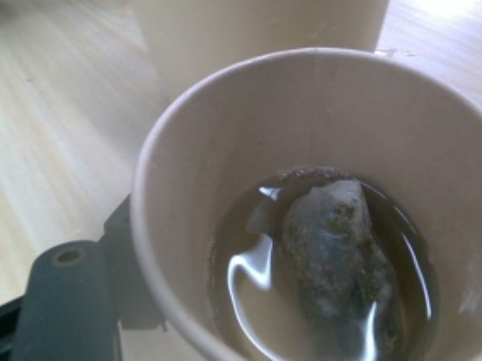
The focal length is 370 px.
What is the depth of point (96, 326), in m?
0.05
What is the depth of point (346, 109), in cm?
11.5
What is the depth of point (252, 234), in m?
0.13
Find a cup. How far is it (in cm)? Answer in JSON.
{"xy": [227, 7], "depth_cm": 14.7}
